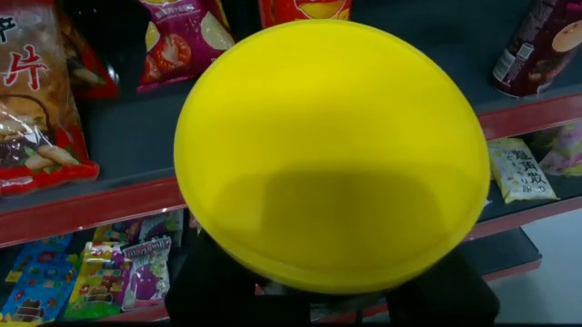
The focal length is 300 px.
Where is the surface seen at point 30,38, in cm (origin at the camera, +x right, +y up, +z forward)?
(-29.0, 14.8, 32.7)

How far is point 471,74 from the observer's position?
1.330 feet

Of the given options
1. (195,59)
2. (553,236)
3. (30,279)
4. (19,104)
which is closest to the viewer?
(19,104)

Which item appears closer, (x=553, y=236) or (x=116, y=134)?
(x=116, y=134)

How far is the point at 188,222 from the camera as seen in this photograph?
0.743 m

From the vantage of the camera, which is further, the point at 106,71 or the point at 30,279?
the point at 30,279

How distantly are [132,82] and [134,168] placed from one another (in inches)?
6.86

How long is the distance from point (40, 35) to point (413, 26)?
0.513 metres

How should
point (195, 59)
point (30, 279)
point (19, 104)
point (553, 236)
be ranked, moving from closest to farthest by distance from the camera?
point (19, 104) < point (195, 59) < point (30, 279) < point (553, 236)

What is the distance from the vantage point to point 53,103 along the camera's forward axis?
0.323m

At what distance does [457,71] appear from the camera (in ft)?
1.340

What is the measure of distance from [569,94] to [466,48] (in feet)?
0.470

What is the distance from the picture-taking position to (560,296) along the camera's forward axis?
43.08 inches

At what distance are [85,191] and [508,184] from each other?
2.924 ft

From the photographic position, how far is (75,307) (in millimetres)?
630

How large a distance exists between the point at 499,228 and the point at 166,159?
0.797 m

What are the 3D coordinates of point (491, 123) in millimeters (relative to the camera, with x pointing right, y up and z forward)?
(243, 57, 354)

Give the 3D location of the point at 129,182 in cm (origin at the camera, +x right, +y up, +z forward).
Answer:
(-17.2, -1.2, 31.4)

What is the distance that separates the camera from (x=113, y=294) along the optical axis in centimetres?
64.4

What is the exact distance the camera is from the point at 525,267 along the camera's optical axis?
1066 millimetres

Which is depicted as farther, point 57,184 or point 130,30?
point 130,30

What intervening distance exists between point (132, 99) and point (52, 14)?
0.404 ft

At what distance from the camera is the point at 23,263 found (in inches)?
27.22
